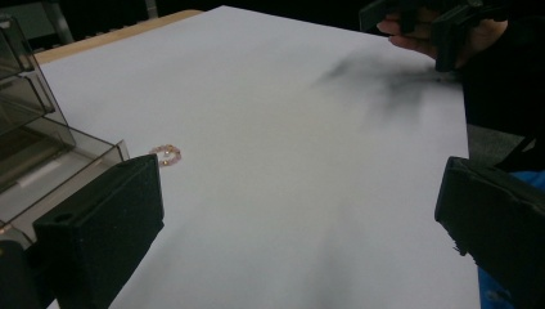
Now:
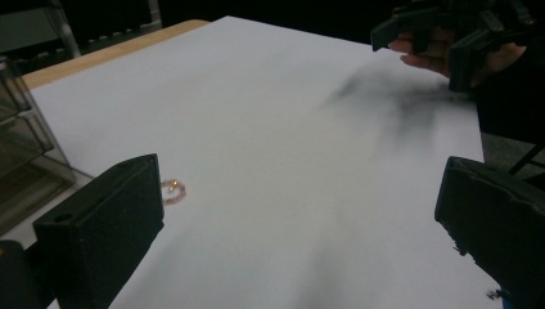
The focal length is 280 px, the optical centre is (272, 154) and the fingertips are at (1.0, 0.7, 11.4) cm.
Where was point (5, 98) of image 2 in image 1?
[8, 57]
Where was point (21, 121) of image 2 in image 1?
[23, 81]
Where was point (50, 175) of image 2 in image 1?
[49, 139]
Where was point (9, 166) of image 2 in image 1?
[6, 127]
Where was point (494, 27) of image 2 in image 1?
[473, 3]
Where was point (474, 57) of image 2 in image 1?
[456, 32]
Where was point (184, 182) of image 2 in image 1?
[180, 148]
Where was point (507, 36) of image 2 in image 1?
[485, 11]
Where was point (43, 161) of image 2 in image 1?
[42, 124]
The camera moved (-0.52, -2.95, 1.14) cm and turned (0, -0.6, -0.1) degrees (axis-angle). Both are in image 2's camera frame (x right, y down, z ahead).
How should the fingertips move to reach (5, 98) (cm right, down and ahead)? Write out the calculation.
In image 1: (8, 57)
Lens distortion: small
With the camera's turn undone = (8, 57) rotated by (0, 0.6, 0.1) degrees = (14, 57)
Parallax in y = 57 - 98 = -41 px
Pixels from centre = 57 - 154 = -97 px
Depth = (focal length * move down - pixels from centre * move ahead) / parallax = (280 * (-2.95) - (-97) * 1.14) / (-41) = (-826 - (-110.58)) / (-41) = -715.42 / (-41) = 17.4 cm
Right of the camera = (x - centre x) * depth / focal length = (5 - 272) * 17.4 / 280 = -16.6 cm
Down from the camera = (y - centre y) * depth / focal length = (98 - 154) * 17.4 / 280 = -3.5 cm
Offset = (right, down, depth) - fingertips = (-16.6, -3.5, 17.4) - (1.0, 0.7, 11.4) = (-17.6, -4.2, 6.0) cm
Between the fingers? no
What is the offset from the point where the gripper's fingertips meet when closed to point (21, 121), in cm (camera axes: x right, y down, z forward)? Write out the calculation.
In image 1: (23, 81)
Lens distortion: small
With the camera's turn undone = (23, 81) rotated by (0, 0.6, 0.1) degrees = (28, 81)
Parallax in y = 81 - 121 = -40 px
Pixels from centre = 81 - 154 = -73 px
Depth = (focal length * move down - pixels from centre * move ahead) / parallax = (280 * (-2.95) - (-73) * 1.14) / (-40) = (-826 - (-83.22)) / (-40) = -742.78 / (-40) = 18.6 cm
Right of the camera: about -16.9 cm
Down from the camera: about -2.2 cm
Offset = (right, down, depth) - fingertips = (-16.9, -2.2, 18.6) - (1.0, 0.7, 11.4) = (-17.9, -2.9, 7.2) cm
Between the fingers? no
